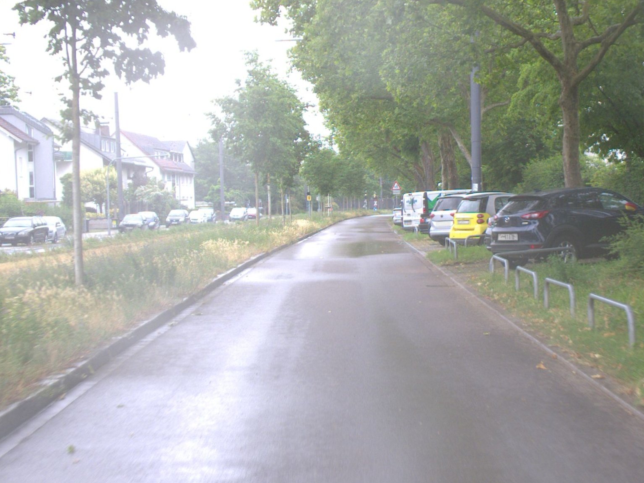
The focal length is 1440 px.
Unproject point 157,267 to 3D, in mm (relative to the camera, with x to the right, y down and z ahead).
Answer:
(-2439, 378, 21350)

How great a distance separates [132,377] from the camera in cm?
1192

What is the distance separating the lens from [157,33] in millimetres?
18743

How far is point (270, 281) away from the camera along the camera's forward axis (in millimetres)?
24859

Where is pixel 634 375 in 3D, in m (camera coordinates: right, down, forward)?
(2.47, 1.06, 11.35)

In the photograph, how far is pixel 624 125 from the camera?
45896 millimetres

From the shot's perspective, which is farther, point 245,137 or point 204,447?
point 245,137

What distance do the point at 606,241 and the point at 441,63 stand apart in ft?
40.7

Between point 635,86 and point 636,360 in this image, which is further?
point 635,86

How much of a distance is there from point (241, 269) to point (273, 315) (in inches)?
407

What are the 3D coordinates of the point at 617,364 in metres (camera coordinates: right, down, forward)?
(2.50, 1.03, 12.12)

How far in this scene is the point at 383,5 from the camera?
105 ft

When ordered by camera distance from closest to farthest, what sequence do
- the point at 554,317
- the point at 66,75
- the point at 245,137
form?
the point at 554,317 → the point at 66,75 → the point at 245,137

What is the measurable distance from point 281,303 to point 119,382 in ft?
28.4

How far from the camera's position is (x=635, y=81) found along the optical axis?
41555 millimetres

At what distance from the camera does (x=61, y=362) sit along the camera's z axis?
1182cm

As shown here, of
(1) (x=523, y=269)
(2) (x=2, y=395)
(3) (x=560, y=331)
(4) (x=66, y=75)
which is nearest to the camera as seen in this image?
(2) (x=2, y=395)

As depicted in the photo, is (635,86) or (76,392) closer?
(76,392)

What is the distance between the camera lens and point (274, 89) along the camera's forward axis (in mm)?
49948

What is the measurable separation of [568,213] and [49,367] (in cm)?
1669

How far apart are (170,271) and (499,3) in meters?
16.1

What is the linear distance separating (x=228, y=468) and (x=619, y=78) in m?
35.4

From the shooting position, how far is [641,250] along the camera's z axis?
77.4ft
